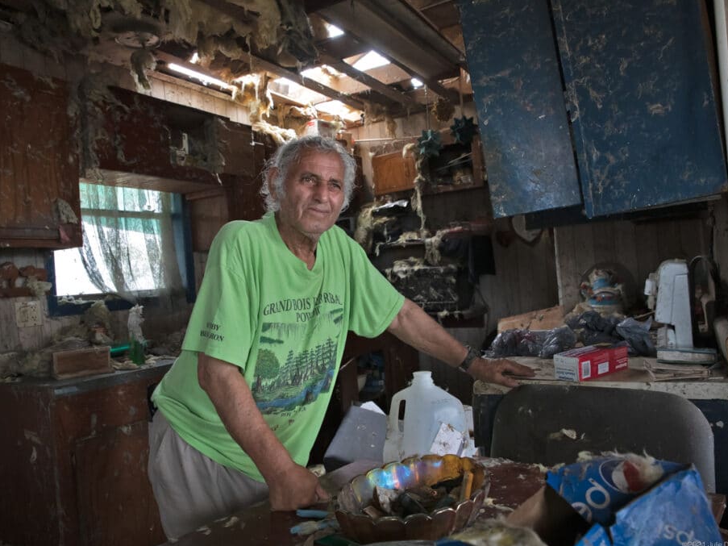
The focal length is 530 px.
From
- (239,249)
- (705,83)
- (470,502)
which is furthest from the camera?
(705,83)

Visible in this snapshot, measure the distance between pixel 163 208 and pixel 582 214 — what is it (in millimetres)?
3114

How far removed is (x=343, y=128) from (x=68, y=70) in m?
2.90

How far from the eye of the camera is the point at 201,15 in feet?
10.0

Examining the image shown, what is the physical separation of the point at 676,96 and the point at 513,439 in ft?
5.04

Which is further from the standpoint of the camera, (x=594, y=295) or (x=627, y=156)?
(x=594, y=295)

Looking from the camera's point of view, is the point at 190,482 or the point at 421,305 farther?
the point at 421,305

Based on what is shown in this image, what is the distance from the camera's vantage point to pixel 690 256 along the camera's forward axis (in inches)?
128

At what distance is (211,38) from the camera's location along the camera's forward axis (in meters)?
3.39

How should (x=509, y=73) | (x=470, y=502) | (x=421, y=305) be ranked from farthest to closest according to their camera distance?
1. (x=421, y=305)
2. (x=509, y=73)
3. (x=470, y=502)

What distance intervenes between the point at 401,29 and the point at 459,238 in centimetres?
202

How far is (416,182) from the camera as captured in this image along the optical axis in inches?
206

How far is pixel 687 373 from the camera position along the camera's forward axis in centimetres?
205

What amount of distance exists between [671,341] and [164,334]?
3.31 metres

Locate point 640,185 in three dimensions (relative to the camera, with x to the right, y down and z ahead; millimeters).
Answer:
(1170, -369, 2288)

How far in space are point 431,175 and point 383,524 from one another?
15.1 feet

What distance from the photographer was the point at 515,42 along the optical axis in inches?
98.7

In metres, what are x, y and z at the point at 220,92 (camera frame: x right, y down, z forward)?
(-1.31, -1.64, 4.79)

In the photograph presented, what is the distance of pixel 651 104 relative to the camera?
7.26 ft

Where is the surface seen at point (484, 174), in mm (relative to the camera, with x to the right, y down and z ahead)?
(1102, -905, 4919)

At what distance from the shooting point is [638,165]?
2.28m

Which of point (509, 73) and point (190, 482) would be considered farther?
point (509, 73)

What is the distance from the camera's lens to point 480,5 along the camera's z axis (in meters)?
2.53
